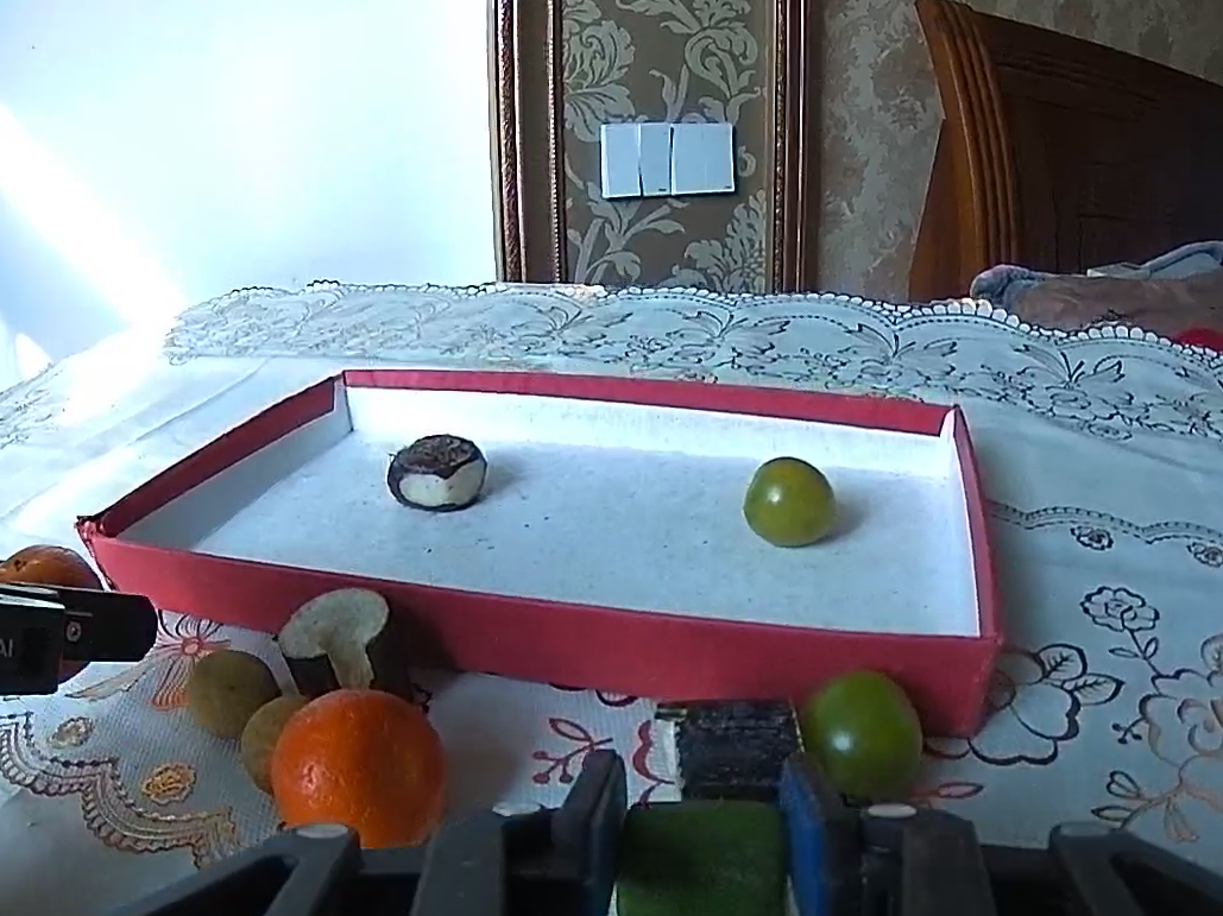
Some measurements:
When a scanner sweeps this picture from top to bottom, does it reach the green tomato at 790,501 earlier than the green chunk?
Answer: Yes.
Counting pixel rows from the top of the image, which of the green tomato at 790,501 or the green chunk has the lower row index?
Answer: The green tomato.
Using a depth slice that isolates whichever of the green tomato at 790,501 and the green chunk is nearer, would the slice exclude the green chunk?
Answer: No.
